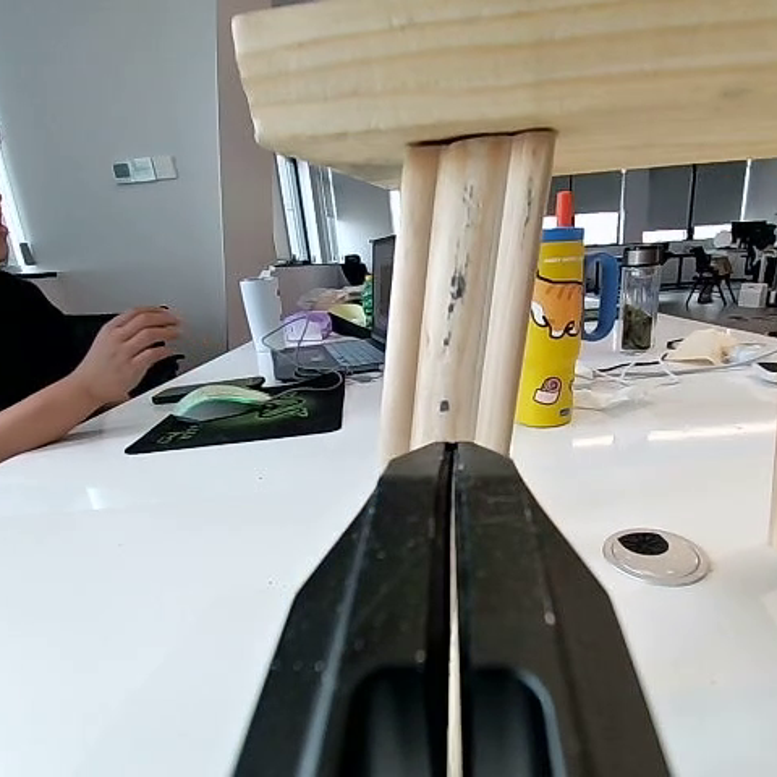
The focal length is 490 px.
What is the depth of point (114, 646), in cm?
25.8
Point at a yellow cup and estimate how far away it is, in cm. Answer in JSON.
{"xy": [556, 332], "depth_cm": 51.2}
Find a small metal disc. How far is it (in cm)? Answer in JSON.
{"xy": [656, 557], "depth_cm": 29.4}
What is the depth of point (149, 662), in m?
0.24
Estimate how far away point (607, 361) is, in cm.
82.1
